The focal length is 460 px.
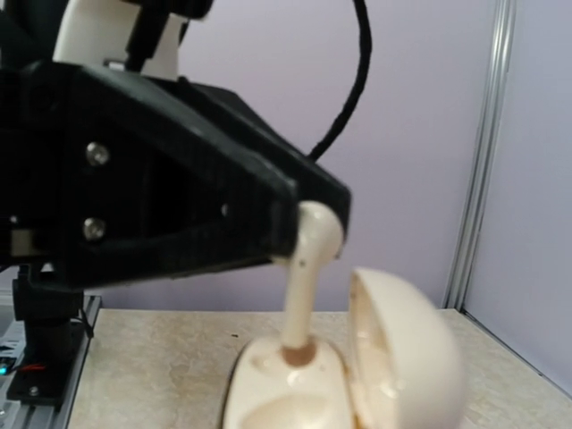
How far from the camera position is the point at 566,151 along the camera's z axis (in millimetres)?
701

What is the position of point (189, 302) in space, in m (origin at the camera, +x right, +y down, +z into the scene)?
(-0.171, 0.162, 0.827)

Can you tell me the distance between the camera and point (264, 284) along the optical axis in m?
0.85

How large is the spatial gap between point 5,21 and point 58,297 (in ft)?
1.35

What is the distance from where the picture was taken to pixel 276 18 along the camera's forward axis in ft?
2.42

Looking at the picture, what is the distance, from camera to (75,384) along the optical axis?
0.53m

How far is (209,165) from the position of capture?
4.06 inches

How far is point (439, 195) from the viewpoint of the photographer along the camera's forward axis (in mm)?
912

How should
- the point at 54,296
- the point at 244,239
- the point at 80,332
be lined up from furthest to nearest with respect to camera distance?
the point at 80,332 > the point at 54,296 > the point at 244,239

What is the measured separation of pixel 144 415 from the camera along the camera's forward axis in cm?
50.1

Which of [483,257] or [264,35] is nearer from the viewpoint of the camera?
[264,35]

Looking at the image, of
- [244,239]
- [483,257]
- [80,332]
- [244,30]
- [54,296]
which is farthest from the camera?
[483,257]

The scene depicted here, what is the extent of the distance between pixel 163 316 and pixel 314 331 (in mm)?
259

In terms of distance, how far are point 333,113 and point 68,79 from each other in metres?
0.72

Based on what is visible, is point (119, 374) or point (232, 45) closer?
point (119, 374)

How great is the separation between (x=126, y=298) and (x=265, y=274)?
0.856ft

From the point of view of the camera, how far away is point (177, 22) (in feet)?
0.51

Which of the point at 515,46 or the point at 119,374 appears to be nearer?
the point at 119,374

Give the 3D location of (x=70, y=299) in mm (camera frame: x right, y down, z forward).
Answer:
(-260, 105, 526)

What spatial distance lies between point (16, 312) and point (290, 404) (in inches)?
21.72

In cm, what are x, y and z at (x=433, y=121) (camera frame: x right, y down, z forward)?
(29.8, -18.3, 86.4)

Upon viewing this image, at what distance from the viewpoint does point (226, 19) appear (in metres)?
0.72

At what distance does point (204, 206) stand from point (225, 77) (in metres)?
0.65
